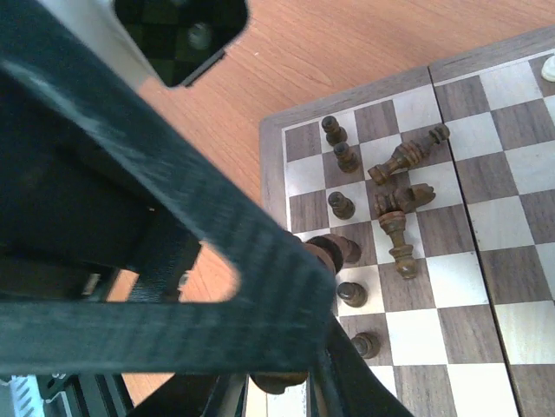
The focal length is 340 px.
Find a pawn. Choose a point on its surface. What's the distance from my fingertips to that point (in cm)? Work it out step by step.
Where the fingertips would meet: pixel (282, 322), depth ≈ 9.6 cm
Pawn: pixel (342, 206), depth ≈ 22.7 cm
Forward = object depth − fingertip depth = 22.7 − 9.6 = 13.1 cm
Right of the fingertips ≈ 4.2 cm
Down from the fingertips ≈ -3.3 cm
Distance = √(forward² + right² + down²) = √(13.1² + 4.2² + (-3.3)²) = 14.1 cm
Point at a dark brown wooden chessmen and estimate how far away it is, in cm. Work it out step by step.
Location: (408, 155)
Opposite edges: (370, 176), (449, 131)
Span in pixels = √((449 − 370)² + (176 − 131)²) = 91 px
Physical span ≈ 5.8 cm
Distance from the camera = focal length × physical span / span in pixels = 340 × 5.8 / 91 = 21.7 cm
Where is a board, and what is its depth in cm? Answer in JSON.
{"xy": [465, 330], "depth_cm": 19.1}
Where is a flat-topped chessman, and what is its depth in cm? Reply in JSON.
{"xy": [353, 294], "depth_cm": 20.0}
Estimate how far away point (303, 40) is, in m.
0.350
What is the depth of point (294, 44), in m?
0.354
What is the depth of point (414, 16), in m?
0.303
